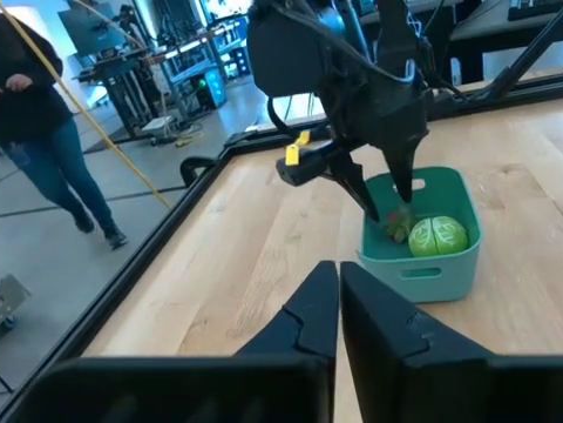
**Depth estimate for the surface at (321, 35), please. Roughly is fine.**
262 mm.

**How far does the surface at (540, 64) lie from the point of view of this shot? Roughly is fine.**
737 mm.

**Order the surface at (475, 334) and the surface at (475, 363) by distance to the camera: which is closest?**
The surface at (475, 363).

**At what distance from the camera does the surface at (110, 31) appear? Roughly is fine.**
3821 mm.

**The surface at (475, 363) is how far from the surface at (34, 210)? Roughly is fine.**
4126 mm.

